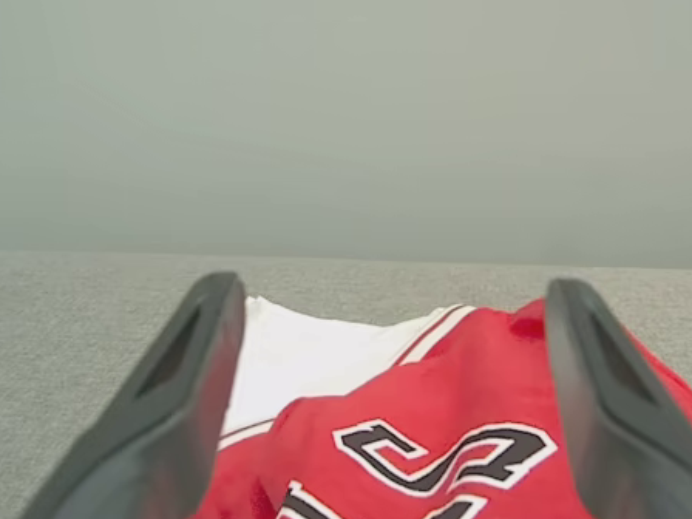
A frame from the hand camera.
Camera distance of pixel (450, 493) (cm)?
21.2 cm.
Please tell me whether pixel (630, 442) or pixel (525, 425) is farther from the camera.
The farther one is pixel (525, 425).
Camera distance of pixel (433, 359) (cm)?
Depth: 30.7 cm.
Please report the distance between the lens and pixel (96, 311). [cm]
Approximately 44.0 cm.
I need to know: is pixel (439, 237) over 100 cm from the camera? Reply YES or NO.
NO.
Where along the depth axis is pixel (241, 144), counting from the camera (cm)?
Estimated at 71.2 cm.
